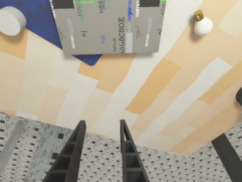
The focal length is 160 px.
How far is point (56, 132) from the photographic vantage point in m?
1.474

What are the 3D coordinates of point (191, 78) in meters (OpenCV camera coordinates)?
(0.170, -0.029, 0.379)

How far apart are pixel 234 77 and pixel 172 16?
230 millimetres

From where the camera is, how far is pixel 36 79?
36.3 centimetres

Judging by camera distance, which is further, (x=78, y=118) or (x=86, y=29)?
(x=78, y=118)

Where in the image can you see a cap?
(12, 21)

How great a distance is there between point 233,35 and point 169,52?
0.125 metres

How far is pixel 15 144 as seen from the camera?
1.836 metres

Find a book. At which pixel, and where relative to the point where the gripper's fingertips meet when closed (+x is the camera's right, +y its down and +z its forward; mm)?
(109, 25), offset (-9, -132, 163)

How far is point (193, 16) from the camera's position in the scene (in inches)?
11.27

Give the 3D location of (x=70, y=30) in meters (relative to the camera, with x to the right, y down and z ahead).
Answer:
(-0.087, -0.104, 0.270)

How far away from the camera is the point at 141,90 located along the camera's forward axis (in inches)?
15.66

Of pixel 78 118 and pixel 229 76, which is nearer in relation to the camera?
pixel 229 76

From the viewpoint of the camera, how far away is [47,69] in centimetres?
34.6

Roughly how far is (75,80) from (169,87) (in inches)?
9.06

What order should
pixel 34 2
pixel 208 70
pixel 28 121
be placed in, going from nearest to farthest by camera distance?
pixel 34 2 < pixel 208 70 < pixel 28 121

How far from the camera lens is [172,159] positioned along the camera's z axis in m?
2.585

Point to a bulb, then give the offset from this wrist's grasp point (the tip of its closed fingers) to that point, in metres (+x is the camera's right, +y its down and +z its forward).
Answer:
(202, 24), offset (0.153, -0.137, 0.166)

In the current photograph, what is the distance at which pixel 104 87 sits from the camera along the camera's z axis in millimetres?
386

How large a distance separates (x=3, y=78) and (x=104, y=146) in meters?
2.069
